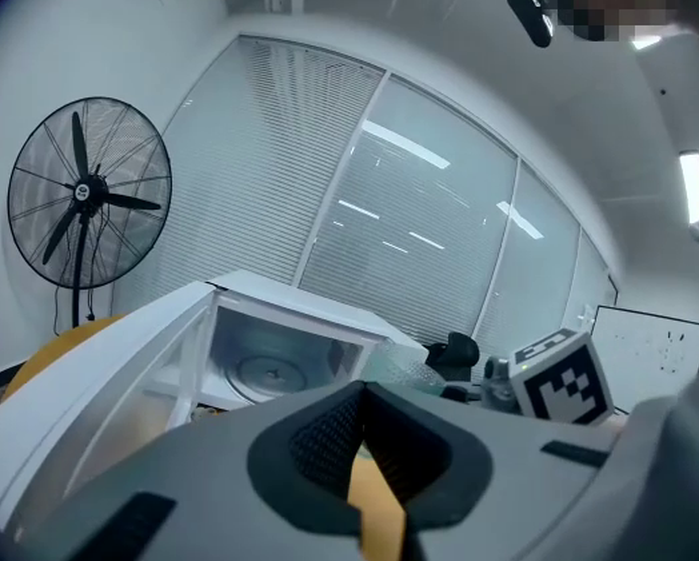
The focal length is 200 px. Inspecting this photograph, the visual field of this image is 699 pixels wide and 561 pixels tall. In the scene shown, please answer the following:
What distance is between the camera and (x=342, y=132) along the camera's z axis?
3.105 ft

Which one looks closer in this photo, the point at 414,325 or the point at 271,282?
the point at 271,282

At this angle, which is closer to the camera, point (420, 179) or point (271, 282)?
point (271, 282)

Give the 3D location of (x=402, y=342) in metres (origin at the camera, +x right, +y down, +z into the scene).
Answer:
(0.109, 0.129, 0.396)

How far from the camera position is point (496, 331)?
1.147 m

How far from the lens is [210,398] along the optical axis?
30.3cm

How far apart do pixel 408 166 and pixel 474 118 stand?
0.737 m

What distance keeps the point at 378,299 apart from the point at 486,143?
1.328 m

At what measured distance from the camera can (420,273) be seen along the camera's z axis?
1.041 meters

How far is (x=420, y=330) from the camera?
1.060m

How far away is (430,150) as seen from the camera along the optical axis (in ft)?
3.328

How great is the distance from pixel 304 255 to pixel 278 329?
467 millimetres

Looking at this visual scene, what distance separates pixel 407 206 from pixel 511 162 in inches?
40.18

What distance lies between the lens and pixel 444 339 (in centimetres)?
108.7

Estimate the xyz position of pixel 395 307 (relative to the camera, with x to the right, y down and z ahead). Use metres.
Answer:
(0.241, 0.144, 1.030)

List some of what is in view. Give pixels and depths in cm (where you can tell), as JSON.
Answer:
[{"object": "black standing fan", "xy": [92, 199]}, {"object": "turntable", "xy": [263, 374], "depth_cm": 44.4}]

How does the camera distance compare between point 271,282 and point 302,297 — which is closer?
point 302,297

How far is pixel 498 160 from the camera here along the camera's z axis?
1094mm
